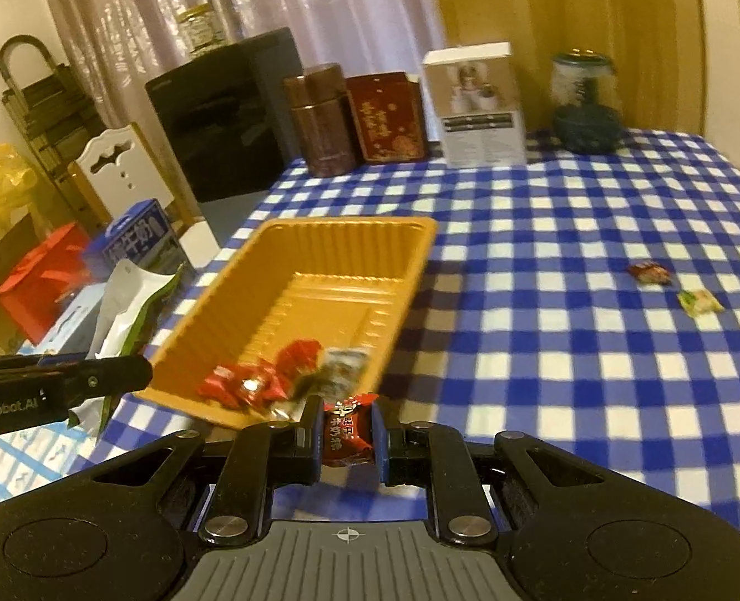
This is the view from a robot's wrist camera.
I'd like the distance from the camera to point x=126, y=143.
A. 129.1 cm B. 70.3 cm
-> A.
What's the camera depth reading for point x=112, y=476?
A. 3.5 cm B. 6.5 cm C. 12.1 cm
-> B.
Camera distance of point x=636, y=437?
A. 5.5 cm B. 2.6 cm C. 11.7 cm D. 25.1 cm
-> D.
